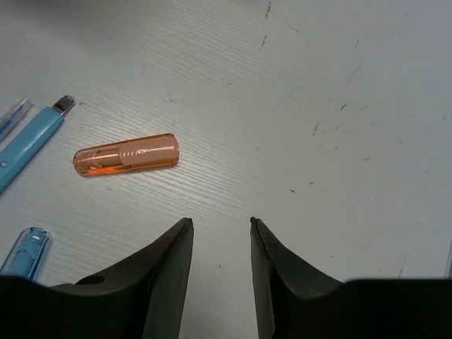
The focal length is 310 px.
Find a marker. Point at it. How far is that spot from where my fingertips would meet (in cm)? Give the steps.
Where the fingertips would meet: pixel (221, 225), depth ≈ 14.9 cm
Marker: pixel (19, 152), depth ≈ 23.7 cm
Forward = object depth − fingertip depth = 23.7 − 14.9 = 8.8 cm
Right of the fingertips ≈ -16.2 cm
Down from the fingertips ≈ -4.7 cm
Total distance = √(forward² + right² + down²) = √(8.8² + (-16.2)² + (-4.7)²) = 19.0 cm
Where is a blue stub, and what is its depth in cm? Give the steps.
Location: (23, 251)
Edge pixels: (11, 248), (42, 260)
Size in pixels = √((42 − 11)² + (260 − 248)²) = 33 px
Actual size ≈ 2.4 cm
Distance from the camera = focal length × actual size ÷ size in pixels = 310 × 2.4 ÷ 33 = 22.5 cm
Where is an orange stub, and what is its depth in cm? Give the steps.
Location: (126, 154)
Edge pixels: (74, 165), (179, 148)
Size in pixels = √((179 − 74)² + (165 − 148)²) = 106 px
Actual size ≈ 8.5 cm
Distance from the camera = focal length × actual size ÷ size in pixels = 310 × 8.5 ÷ 106 = 24.9 cm
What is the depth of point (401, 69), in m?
0.35
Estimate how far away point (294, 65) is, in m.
0.31
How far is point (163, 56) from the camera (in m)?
0.28
